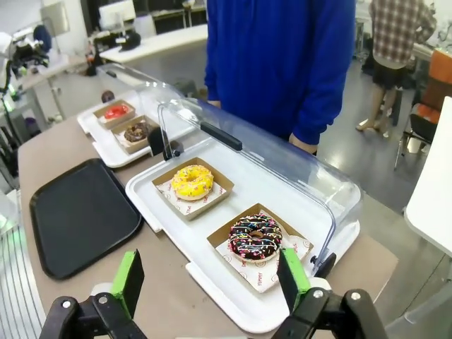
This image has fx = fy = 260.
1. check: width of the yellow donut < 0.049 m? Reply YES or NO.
NO
